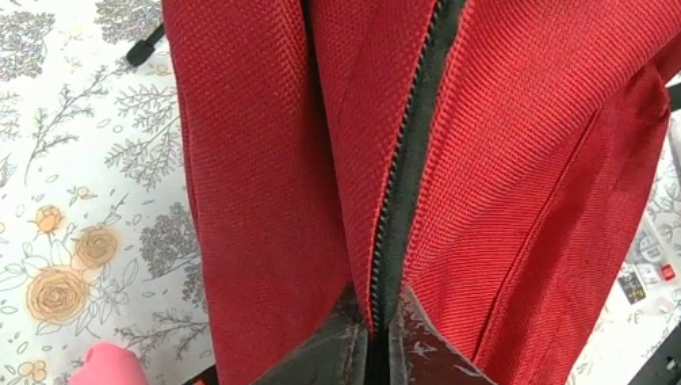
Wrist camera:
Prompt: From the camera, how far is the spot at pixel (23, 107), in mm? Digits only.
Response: 459

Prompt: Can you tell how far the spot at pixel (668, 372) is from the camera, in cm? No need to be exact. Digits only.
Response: 47

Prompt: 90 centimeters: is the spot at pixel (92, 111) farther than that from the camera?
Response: No.

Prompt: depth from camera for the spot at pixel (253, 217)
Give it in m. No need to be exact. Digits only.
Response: 0.15

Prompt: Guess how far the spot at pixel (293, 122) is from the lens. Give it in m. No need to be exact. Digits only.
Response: 0.13

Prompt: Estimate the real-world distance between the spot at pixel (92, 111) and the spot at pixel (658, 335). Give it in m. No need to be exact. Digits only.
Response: 0.50

